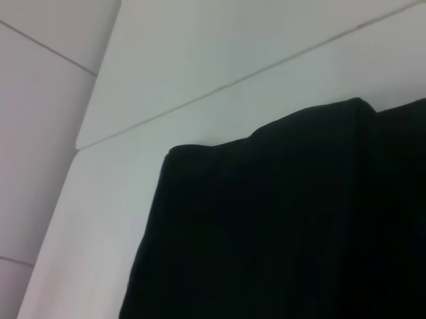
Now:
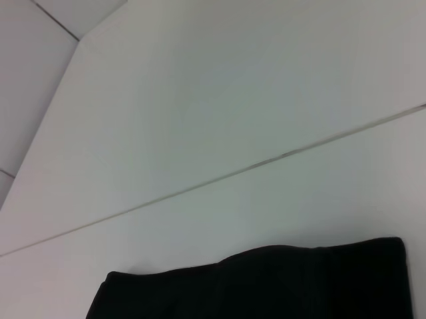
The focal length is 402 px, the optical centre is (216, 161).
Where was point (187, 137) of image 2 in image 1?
[255, 21]
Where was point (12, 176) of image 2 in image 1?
[94, 74]
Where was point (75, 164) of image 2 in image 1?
[149, 59]
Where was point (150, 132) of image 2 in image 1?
[218, 20]
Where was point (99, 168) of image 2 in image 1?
[171, 60]
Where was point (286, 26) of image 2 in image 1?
out of view
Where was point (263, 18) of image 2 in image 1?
out of view
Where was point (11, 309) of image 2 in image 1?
[106, 187]
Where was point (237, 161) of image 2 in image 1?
[307, 40]
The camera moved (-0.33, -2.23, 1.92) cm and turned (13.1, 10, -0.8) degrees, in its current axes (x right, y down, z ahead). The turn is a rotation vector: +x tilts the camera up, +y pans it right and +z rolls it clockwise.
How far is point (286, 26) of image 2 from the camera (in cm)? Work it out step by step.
In image 1: out of view, so can't triangulate
Depth ≈ 44.7 cm
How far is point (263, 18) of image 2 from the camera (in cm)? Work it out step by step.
In image 1: out of view, so can't triangulate
Depth ≈ 48.8 cm
